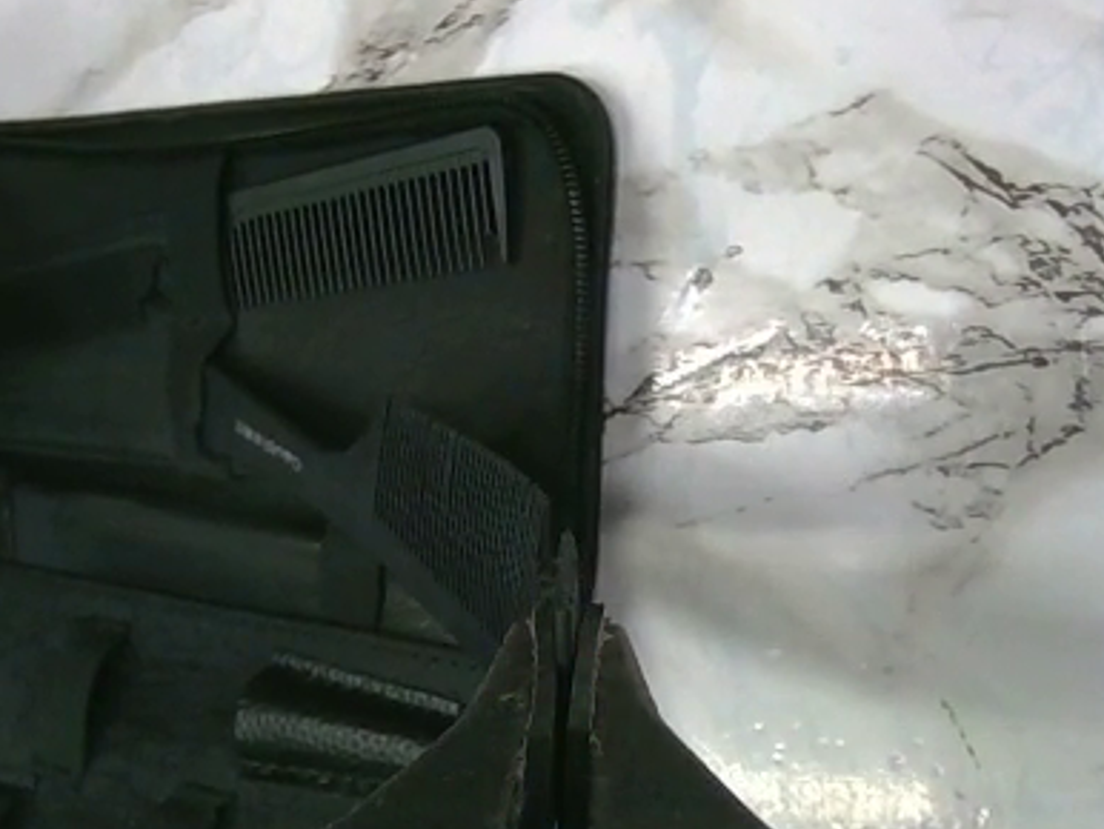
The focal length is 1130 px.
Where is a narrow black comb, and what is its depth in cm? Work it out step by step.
Position in the image: (407, 212)
Edges: (354, 161), (375, 288)
Apparent span = √((375 - 354)² + (288 - 161)²) = 129 px
True span ≈ 2.8 cm
Depth = focal length · true span / apparent span = 1130 · 2.8 / 129 = 24.5 cm
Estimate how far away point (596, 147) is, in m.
0.226
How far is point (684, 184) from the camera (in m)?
0.223
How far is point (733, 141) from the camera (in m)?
0.217
